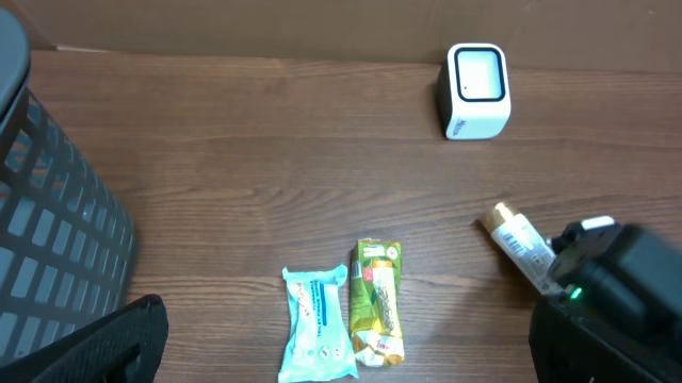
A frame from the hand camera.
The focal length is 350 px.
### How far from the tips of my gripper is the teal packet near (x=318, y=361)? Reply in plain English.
Straight-line range from the fingertips to the teal packet near (x=318, y=361): 308 millimeters.

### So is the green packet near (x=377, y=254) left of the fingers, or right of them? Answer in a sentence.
Aligning the TCP with the green packet near (x=377, y=254) requires a shift to the right.

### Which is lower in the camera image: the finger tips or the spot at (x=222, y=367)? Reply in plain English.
The spot at (x=222, y=367) is lower in the camera image.

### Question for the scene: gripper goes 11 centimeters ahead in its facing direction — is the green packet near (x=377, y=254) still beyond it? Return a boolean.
true

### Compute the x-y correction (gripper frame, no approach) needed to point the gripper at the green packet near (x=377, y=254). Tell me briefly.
You'd move 40 millimeters to the right and 168 millimeters down.

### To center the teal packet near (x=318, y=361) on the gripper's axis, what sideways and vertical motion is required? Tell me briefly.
You'd move 26 millimeters to the left and 250 millimeters down.

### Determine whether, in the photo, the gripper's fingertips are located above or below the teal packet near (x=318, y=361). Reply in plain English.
In the photo, the gripper's fingertips are above the teal packet near (x=318, y=361).

